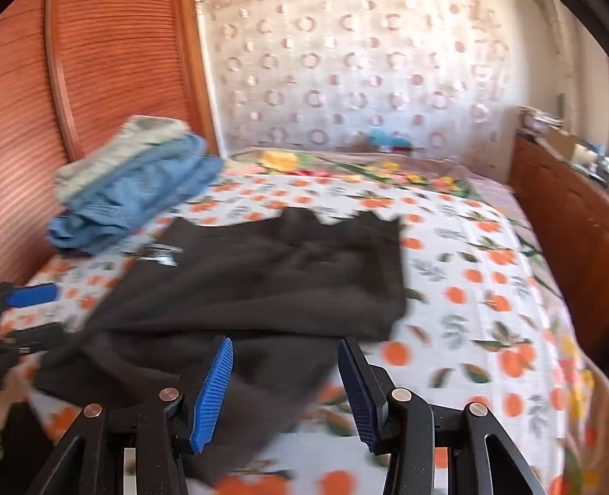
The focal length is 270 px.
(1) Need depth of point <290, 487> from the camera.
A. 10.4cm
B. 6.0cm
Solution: A
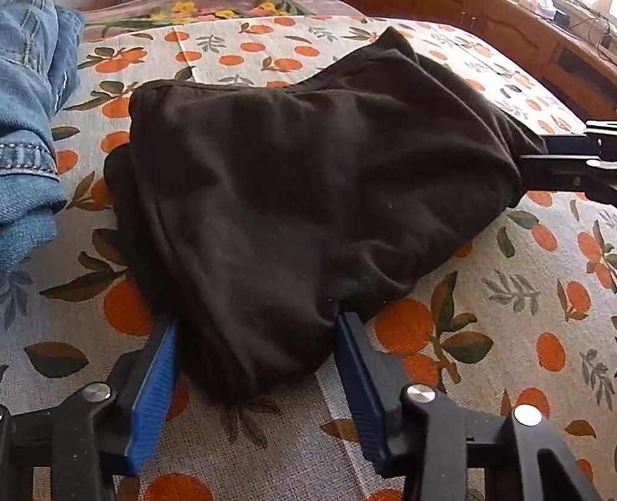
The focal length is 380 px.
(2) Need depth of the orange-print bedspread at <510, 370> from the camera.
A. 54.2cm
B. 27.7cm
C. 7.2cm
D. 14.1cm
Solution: D
